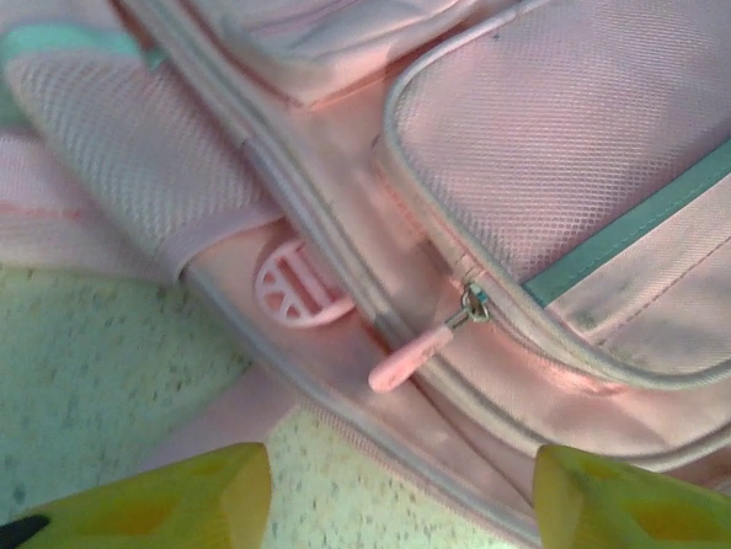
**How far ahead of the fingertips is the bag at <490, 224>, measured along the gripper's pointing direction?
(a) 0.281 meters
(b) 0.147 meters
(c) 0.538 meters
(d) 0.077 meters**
(d) 0.077 meters

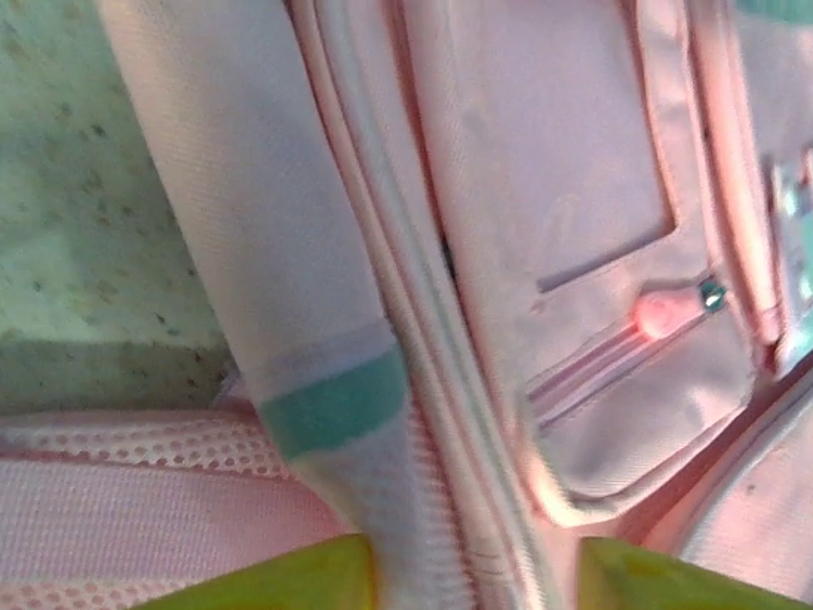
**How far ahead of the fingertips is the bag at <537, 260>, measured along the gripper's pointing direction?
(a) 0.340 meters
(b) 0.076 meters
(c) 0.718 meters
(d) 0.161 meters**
(b) 0.076 meters

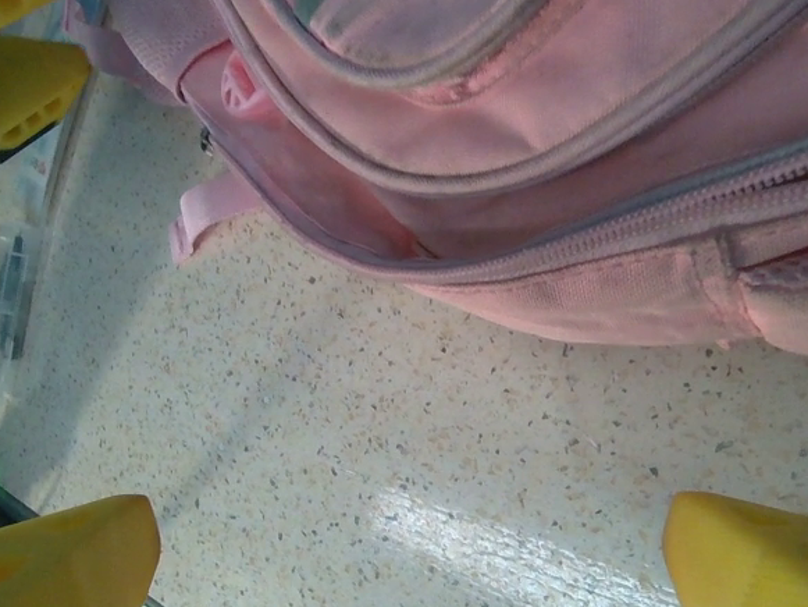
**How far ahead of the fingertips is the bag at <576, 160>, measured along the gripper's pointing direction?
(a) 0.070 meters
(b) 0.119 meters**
(a) 0.070 meters

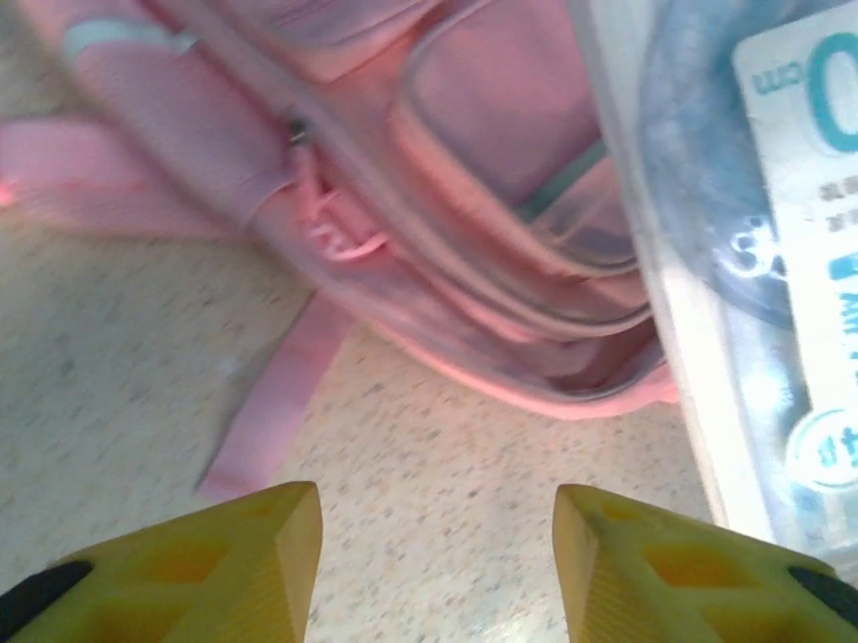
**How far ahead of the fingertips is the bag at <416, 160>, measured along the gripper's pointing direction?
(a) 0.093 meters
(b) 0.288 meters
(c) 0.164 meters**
(c) 0.164 meters

